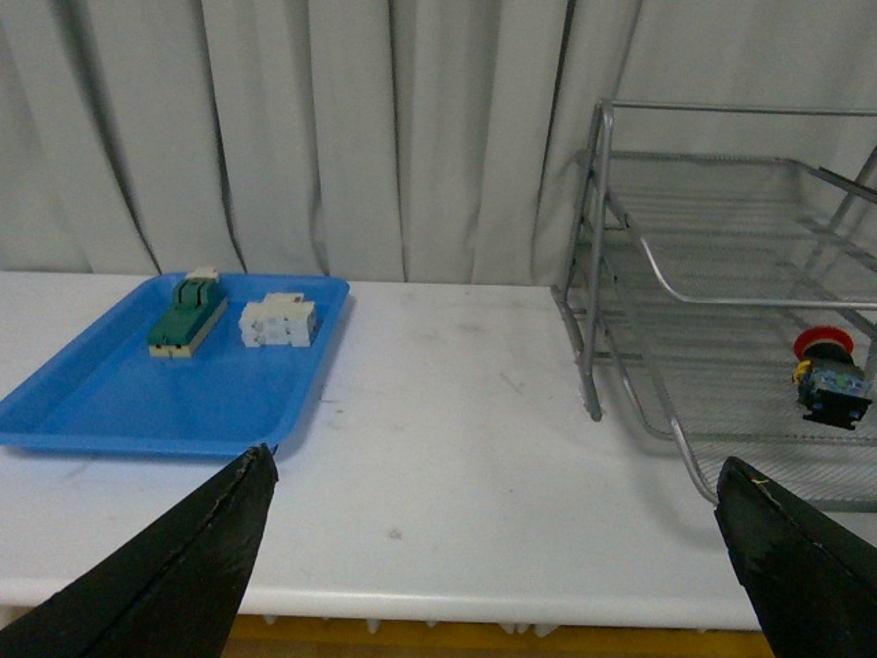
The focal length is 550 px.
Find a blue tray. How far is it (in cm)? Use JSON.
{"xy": [102, 396], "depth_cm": 52.9}
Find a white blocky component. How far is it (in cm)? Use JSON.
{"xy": [281, 318], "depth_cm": 58.6}
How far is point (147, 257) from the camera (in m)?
0.733
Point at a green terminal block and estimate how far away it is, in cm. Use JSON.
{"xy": [199, 305], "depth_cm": 62.1}
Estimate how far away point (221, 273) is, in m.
0.681
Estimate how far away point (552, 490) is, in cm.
44.1
